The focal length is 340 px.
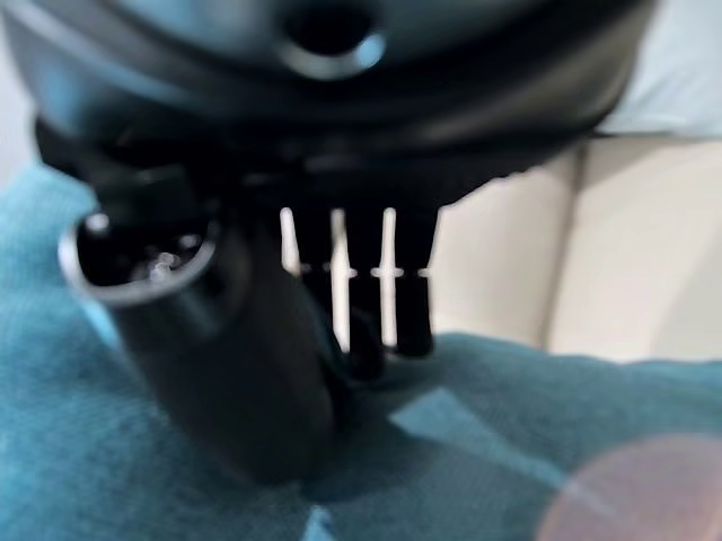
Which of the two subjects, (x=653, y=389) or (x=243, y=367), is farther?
(x=653, y=389)

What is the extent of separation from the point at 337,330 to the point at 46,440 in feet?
0.247

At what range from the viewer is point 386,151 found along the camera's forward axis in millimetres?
59

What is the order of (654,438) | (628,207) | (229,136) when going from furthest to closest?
(628,207) → (654,438) → (229,136)

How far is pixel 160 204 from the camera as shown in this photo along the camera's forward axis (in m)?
0.060

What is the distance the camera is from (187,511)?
0.275 feet

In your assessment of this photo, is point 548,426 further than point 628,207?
No

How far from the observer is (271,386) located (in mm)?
78

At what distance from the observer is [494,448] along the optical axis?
0.104m

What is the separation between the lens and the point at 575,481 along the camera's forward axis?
0.344 feet

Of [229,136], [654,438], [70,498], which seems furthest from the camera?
[654,438]

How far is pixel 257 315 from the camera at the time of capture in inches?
2.78

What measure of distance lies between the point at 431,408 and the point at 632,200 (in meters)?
0.489

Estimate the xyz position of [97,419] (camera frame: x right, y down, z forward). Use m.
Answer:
(-0.064, 0.033, 0.082)

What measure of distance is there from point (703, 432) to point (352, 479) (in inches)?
4.59

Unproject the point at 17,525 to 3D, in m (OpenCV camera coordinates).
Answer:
(-0.076, 0.054, 0.072)

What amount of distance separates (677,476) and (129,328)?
16.0cm

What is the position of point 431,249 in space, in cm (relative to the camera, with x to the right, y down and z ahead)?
(2.3, -1.0, 10.7)

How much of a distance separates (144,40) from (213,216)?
0.087 ft

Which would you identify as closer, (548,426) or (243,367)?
(243,367)

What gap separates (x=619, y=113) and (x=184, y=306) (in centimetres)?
51.1

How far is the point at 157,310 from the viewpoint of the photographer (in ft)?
0.195

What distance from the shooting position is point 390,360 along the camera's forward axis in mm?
113
